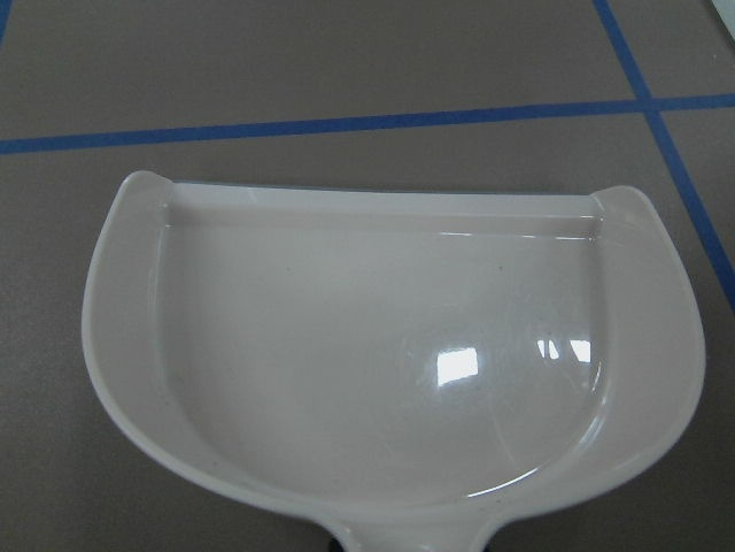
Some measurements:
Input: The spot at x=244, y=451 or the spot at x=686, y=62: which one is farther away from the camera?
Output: The spot at x=686, y=62.
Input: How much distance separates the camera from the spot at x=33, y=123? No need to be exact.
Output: 304 millimeters.
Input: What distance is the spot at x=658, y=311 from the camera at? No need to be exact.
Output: 246 millimeters.
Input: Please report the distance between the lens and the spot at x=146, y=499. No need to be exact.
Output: 221 millimeters.
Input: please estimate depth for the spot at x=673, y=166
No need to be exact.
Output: 305 millimeters.
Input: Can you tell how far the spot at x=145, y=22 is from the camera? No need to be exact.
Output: 341 millimeters.
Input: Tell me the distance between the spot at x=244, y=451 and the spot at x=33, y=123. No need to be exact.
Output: 226 millimeters.
